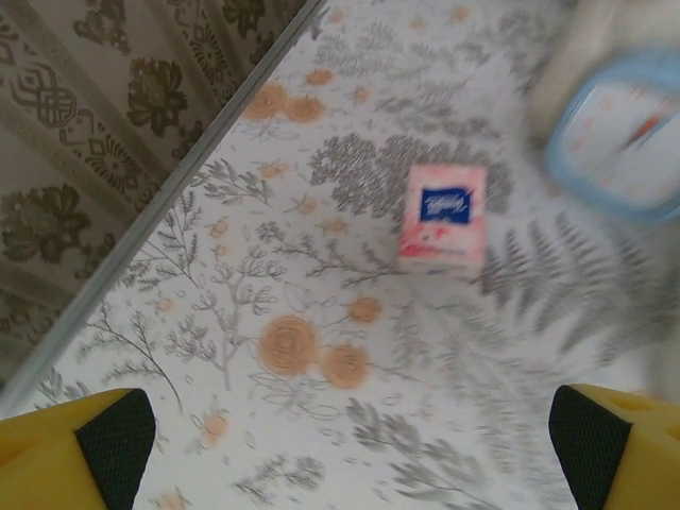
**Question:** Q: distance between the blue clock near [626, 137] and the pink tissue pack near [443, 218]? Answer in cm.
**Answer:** Around 11.8 cm.

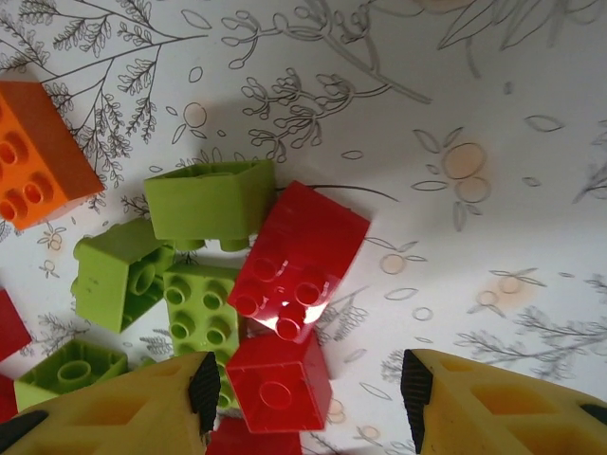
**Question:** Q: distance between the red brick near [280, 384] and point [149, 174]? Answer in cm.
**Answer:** Around 9.5 cm.

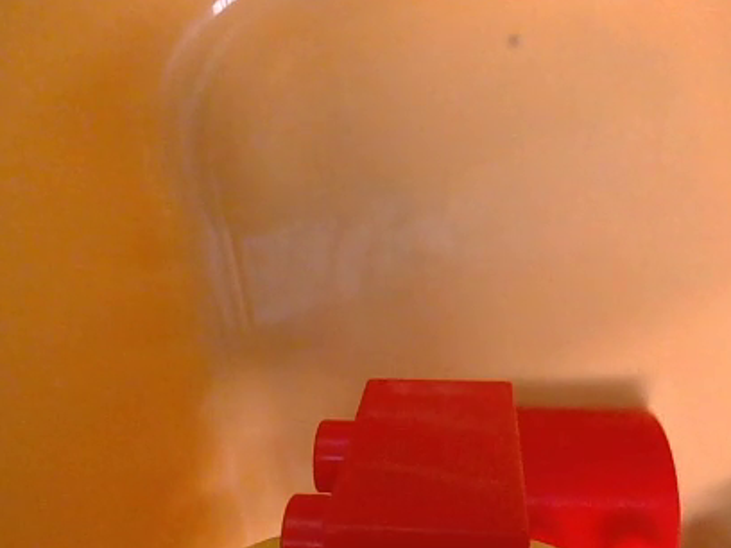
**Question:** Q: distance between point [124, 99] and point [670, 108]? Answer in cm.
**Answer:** Around 10.0 cm.

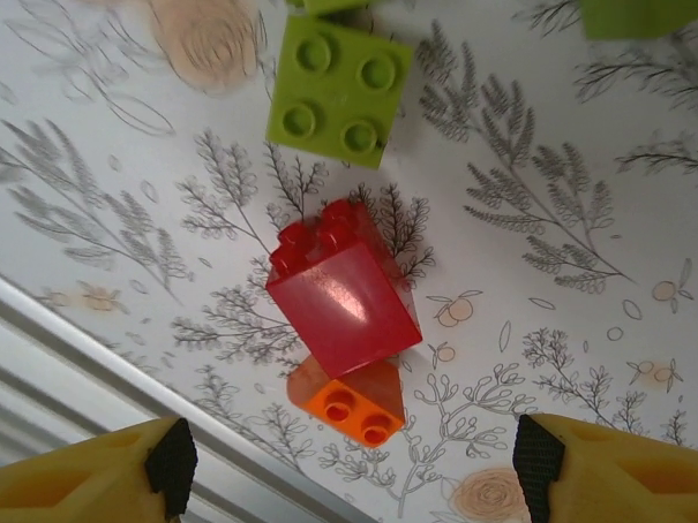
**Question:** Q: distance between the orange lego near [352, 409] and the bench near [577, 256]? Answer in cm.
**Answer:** Around 9.3 cm.

